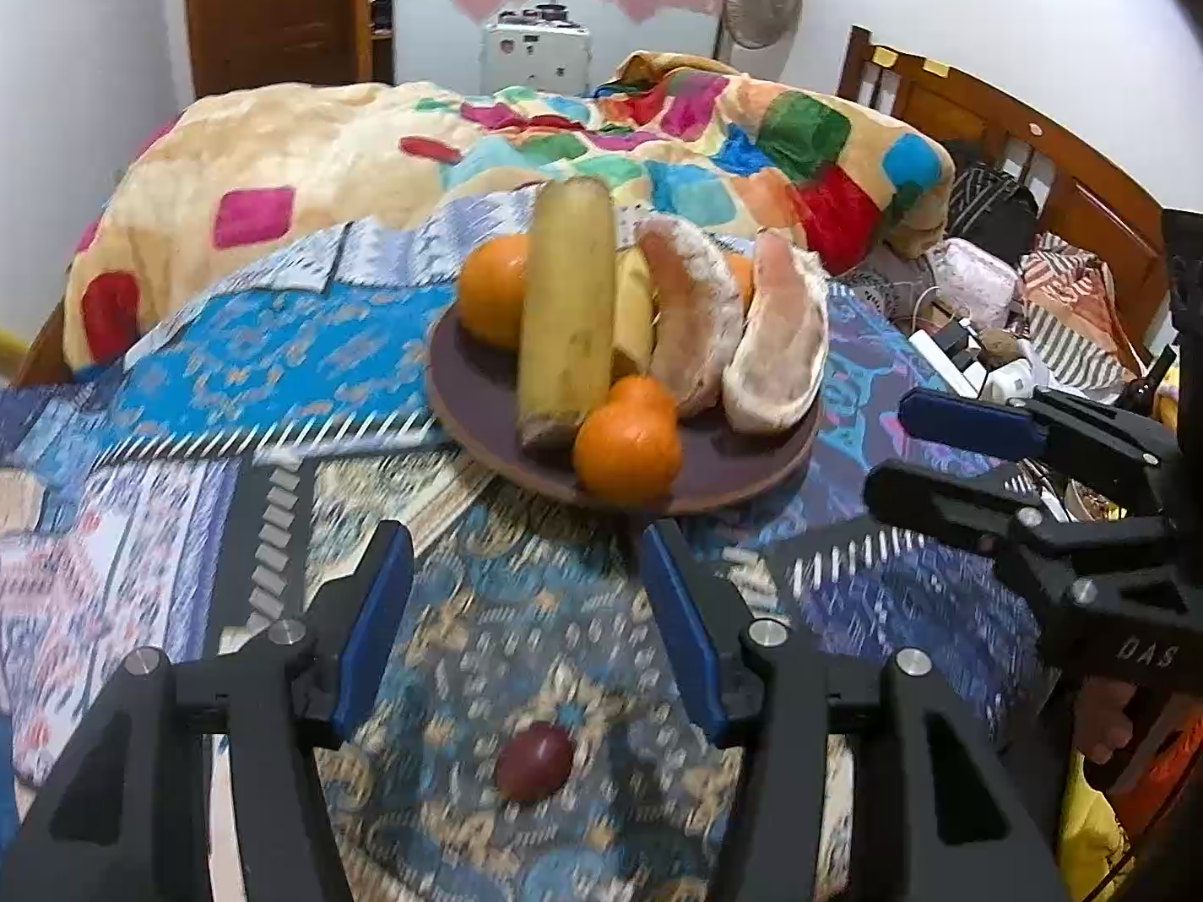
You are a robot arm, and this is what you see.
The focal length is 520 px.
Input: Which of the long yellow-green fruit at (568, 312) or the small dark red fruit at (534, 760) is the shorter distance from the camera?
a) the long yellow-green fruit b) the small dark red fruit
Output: b) the small dark red fruit
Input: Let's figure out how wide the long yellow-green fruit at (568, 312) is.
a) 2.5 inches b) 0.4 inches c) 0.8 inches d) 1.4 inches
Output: d) 1.4 inches
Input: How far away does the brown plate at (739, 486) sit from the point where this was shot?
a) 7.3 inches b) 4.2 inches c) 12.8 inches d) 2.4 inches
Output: a) 7.3 inches
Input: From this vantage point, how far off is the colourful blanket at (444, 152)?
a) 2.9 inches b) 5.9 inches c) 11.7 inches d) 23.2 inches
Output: d) 23.2 inches
